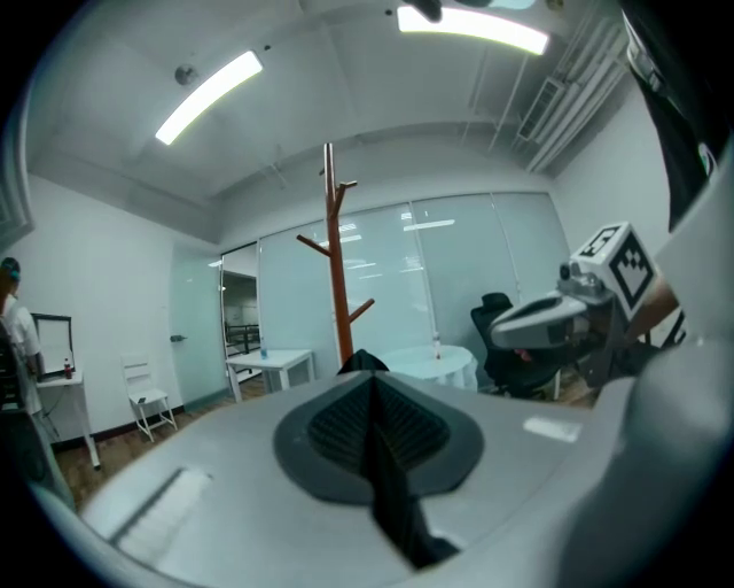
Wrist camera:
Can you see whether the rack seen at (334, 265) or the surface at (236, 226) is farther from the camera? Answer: surface at (236, 226)
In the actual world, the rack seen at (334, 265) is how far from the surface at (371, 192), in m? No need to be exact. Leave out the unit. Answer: 2.1
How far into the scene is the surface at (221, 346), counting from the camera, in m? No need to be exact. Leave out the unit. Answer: 2.3
